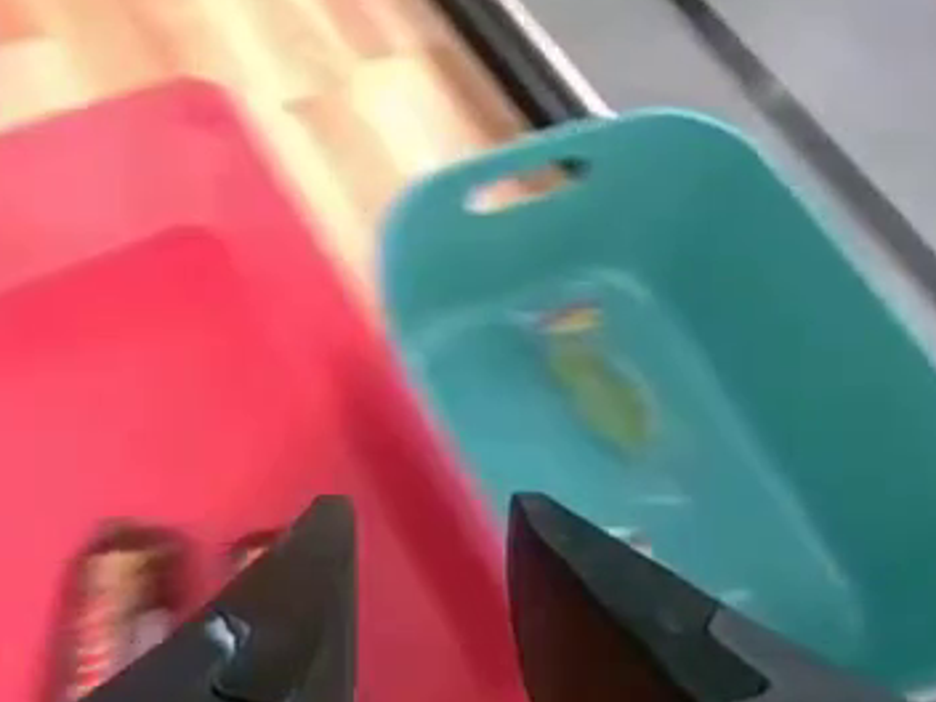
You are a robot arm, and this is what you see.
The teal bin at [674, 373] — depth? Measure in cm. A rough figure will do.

34cm.

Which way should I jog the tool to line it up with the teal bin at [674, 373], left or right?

Right.

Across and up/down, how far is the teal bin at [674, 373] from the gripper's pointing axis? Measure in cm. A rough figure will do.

Right by 11cm, down by 6cm.

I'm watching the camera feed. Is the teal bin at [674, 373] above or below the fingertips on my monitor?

Above.

